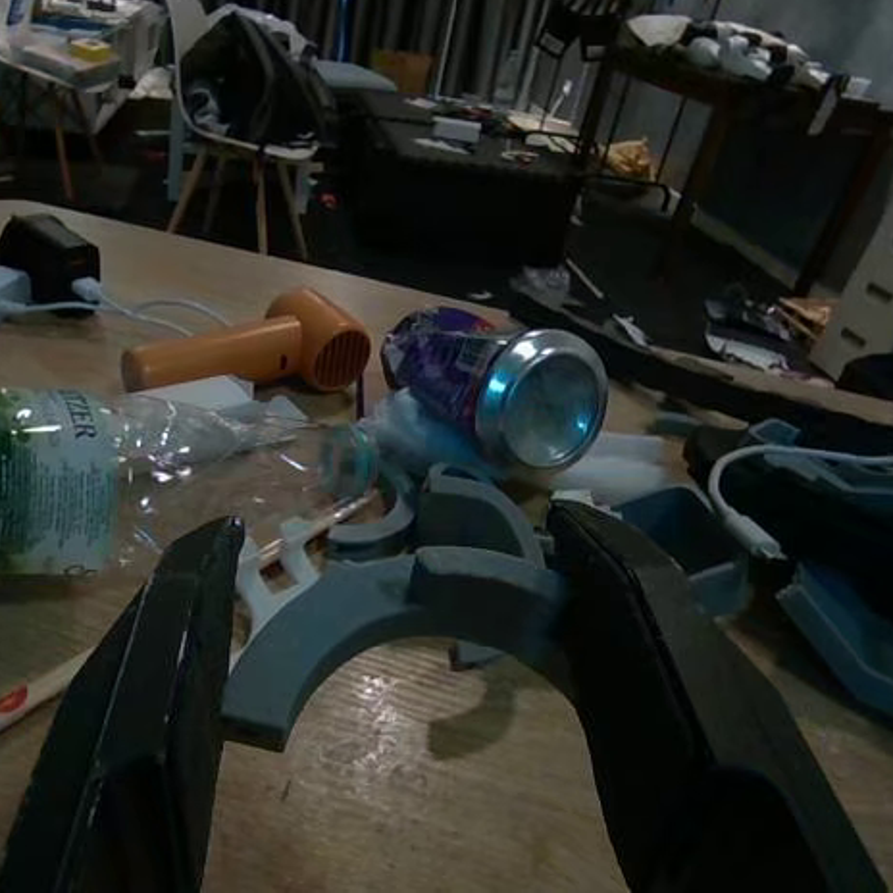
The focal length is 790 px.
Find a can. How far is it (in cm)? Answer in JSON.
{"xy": [522, 391], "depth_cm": 30.7}
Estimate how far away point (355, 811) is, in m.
0.217
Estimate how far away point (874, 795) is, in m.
0.246
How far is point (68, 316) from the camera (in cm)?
44.7
